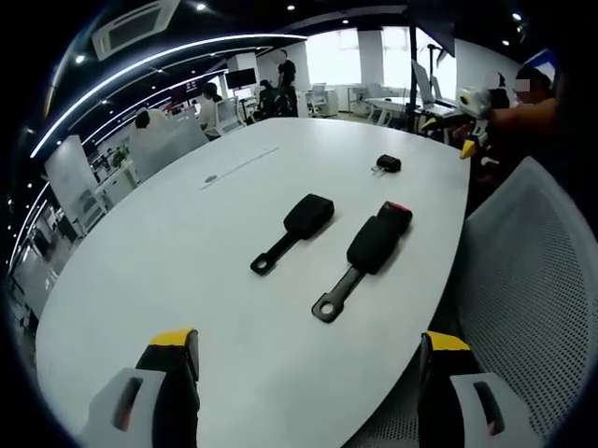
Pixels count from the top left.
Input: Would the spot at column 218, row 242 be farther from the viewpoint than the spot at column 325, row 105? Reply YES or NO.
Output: NO
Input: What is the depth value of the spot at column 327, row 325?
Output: 206 mm
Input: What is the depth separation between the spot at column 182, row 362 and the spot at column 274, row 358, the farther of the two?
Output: 122 mm
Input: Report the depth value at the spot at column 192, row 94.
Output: 2539 mm
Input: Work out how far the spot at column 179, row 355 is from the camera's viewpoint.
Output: 66 mm
